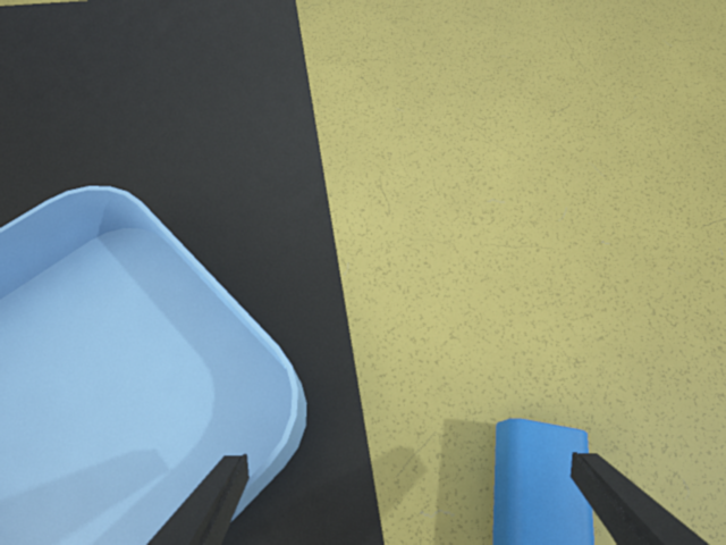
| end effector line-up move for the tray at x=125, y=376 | left: 12.0 centimetres, up: 0.8 centimetres |
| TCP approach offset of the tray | 4.6 centimetres |
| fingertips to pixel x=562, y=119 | 23.6 centimetres |
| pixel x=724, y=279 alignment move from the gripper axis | right: 17.4 centimetres, up: 4.2 centimetres |
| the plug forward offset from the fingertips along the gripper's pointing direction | 1.2 centimetres |
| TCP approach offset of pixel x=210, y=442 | 3.2 centimetres |
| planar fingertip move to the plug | right: 4.9 centimetres, down: 1.7 centimetres |
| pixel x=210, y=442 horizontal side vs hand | left |
